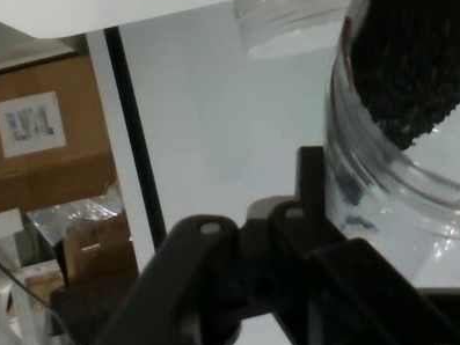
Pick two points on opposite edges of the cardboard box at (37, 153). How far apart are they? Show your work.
Real size ~ 24.2 cm
Opposite edges: (18, 70), (49, 205)
Size in pixels = sqrt((49 - 18)**2 + (205 - 70)**2) = 139 px
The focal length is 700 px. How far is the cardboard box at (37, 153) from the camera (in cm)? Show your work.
Depth = focal length * real size / size in pixels = 700 * 24.2 / 139 = 121.9 cm
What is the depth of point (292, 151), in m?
1.021
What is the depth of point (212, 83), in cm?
103.2
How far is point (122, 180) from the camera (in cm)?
100.2
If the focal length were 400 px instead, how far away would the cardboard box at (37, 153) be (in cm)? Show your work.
Depth = focal length * real size / size in pixels = 400 * 24.2 / 139 = 69.6 cm
